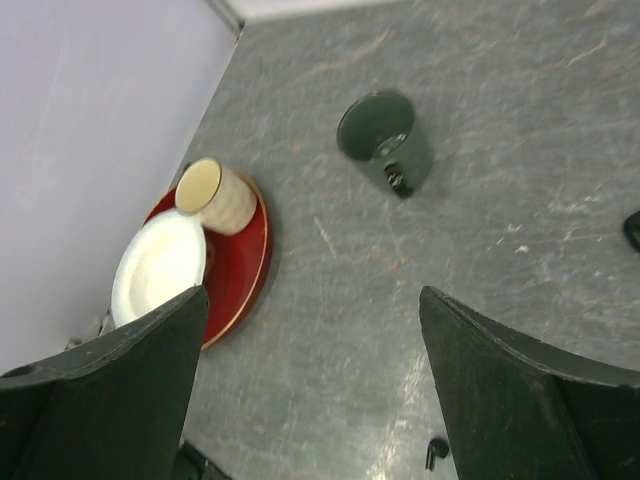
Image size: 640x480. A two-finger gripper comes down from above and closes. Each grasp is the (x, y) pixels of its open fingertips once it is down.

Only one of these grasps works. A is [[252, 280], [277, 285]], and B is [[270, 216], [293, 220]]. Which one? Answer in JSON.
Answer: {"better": "A", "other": "off_balance"}

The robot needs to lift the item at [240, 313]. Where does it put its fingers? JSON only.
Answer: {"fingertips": [[250, 278], [278, 288]]}

